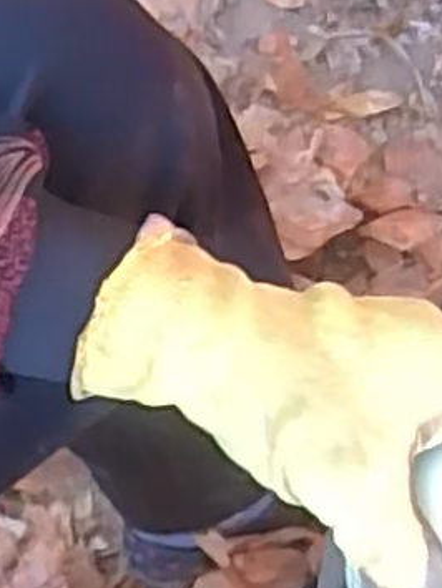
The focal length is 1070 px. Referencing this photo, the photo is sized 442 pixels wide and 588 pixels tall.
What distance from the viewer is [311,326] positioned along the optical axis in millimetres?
311

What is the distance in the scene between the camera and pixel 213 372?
11.79 inches

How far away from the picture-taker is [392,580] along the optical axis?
0.290m

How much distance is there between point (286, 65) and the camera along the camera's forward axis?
0.817 metres

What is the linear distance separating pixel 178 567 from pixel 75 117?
1.217 ft

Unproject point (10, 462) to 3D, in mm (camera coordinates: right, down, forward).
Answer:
(-75, 60, 399)

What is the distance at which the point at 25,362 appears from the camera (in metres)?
0.310

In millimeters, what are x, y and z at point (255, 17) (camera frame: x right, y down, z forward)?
(27, -221, 838)

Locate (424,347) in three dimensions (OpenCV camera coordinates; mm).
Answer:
(59, 16, 311)

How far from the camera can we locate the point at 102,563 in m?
0.673

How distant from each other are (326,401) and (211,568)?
14.38 inches

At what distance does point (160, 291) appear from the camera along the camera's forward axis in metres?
0.300

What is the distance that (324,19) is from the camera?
0.831 metres

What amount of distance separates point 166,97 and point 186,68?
0.061 ft

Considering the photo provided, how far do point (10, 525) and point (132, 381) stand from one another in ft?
1.274

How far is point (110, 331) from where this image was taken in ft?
0.979
